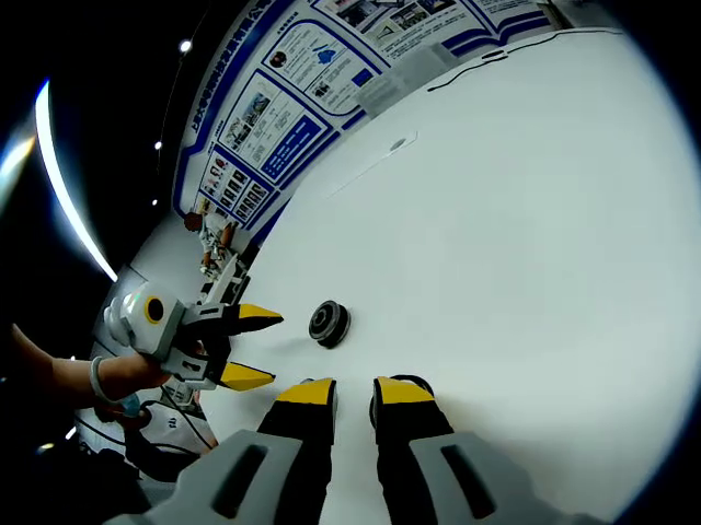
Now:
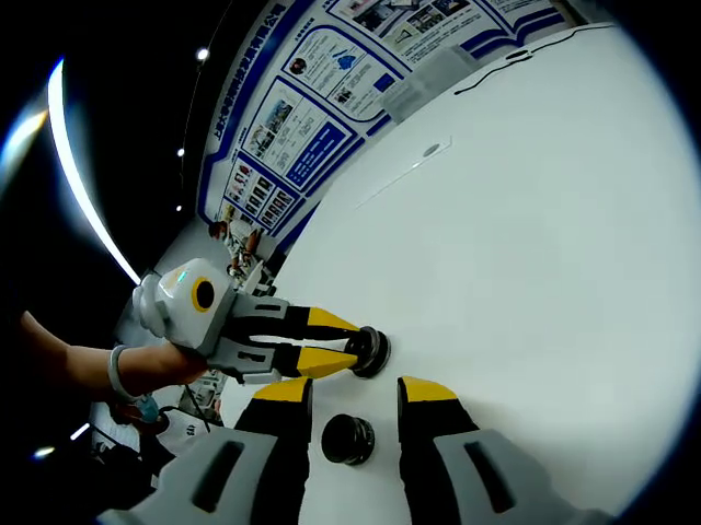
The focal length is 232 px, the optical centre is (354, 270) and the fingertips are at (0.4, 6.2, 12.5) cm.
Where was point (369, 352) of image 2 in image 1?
[330, 322]
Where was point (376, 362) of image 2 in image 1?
[336, 331]
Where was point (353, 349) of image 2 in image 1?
[316, 321]
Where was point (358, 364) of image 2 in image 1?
[322, 334]
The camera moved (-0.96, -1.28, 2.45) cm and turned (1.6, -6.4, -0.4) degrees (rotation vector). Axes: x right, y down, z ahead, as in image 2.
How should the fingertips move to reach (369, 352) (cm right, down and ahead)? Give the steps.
In image 1: (330, 322)
Lens distortion: too large to triangulate
Estimated depth ≈ 17.7 cm
Right of the camera ≈ 1.2 cm
Down from the camera ≈ 6.5 cm
From the fingertips = (right, down, depth) − fingertips = (1.2, 6.5, 17.7) − (0.4, 6.2, 12.5) = (0.8, 0.3, 5.2) cm
Is that point where the fingertips would close? no
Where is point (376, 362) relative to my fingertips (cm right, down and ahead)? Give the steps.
In image 1: (336, 331)
Lens distortion: too large to triangulate
Estimated depth ≈ 17.6 cm
Right of the camera ≈ 1.7 cm
Down from the camera ≈ 7.4 cm
From the fingertips = (right, down, depth) − fingertips = (1.7, 7.4, 17.6) − (0.4, 6.2, 12.5) = (1.3, 1.2, 5.1) cm
Is that point where the fingertips would close? no
